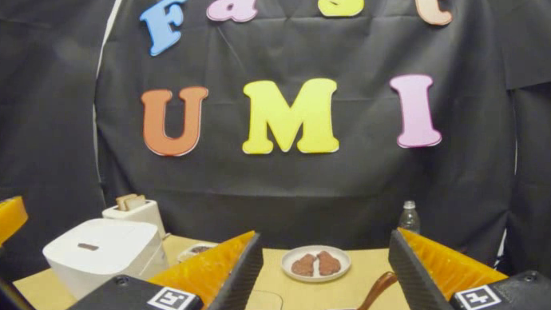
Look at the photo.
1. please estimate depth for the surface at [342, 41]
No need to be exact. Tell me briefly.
89 cm.
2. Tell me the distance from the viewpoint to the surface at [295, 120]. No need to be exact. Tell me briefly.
93 cm or so.
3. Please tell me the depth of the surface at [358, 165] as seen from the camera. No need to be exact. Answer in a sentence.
The depth is 87 cm.
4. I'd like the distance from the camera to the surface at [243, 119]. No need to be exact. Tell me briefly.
97 cm from the camera.
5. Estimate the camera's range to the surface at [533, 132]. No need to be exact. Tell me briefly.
Roughly 57 cm from the viewpoint.
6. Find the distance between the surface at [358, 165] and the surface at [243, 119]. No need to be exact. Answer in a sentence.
It comes to 47 cm.
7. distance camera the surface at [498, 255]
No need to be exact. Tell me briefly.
Depth: 73 cm.
